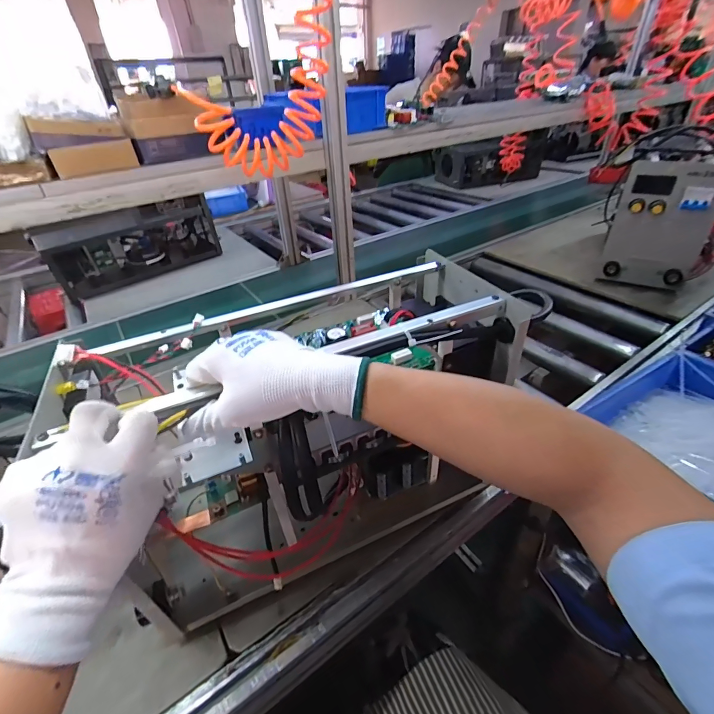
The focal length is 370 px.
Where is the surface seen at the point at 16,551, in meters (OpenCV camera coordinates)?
(-0.205, 0.117, 0.225)

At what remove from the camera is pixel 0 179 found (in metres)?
0.606

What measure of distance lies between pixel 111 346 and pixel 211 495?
0.629ft

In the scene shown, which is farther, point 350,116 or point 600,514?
point 350,116

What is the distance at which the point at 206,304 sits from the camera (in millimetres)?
1139

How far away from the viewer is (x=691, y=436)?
0.557m

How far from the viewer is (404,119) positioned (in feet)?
3.222

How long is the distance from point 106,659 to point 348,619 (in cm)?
27.8

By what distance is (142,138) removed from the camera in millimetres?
702

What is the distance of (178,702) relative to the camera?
15.48 inches

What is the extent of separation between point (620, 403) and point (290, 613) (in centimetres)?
59.7

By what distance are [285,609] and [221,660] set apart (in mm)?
81

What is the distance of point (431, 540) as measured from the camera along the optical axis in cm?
51.1

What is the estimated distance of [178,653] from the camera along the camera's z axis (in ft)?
1.403

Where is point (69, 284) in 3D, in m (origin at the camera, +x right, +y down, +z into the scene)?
(-0.916, -0.232, 1.194)

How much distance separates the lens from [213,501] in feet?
1.377

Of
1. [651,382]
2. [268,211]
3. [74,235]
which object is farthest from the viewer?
[268,211]

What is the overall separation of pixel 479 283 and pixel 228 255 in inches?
46.58

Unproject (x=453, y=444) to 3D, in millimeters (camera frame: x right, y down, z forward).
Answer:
(67, 61, 263)

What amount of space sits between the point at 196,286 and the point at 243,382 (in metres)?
1.182

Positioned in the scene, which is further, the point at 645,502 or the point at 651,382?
the point at 651,382

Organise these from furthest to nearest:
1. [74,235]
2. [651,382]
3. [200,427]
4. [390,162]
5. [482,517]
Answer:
[390,162] → [74,235] → [651,382] → [482,517] → [200,427]

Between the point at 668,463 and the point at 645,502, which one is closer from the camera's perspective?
the point at 645,502
